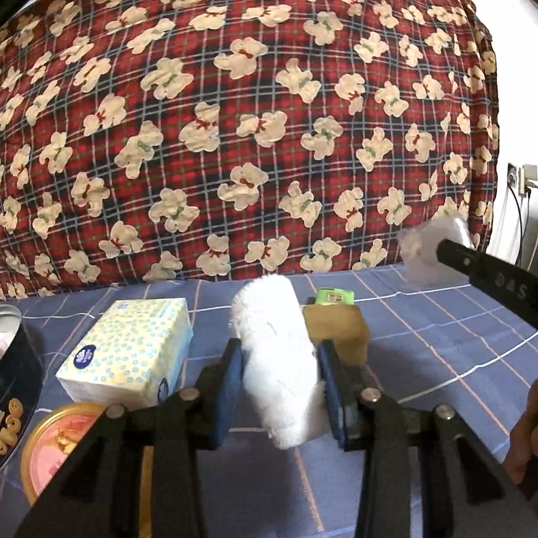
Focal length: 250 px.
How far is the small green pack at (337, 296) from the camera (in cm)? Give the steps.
Physical size: about 5.1 cm
Edge pixels: (315, 296), (354, 296)
Size in pixels = 354 - 315 = 39 px
Depth = focal length * physical size / size in pixels = 250 * 5.1 / 39 = 32.7 cm
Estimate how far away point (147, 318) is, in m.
0.211
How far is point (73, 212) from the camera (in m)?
0.292
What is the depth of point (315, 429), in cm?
9.1
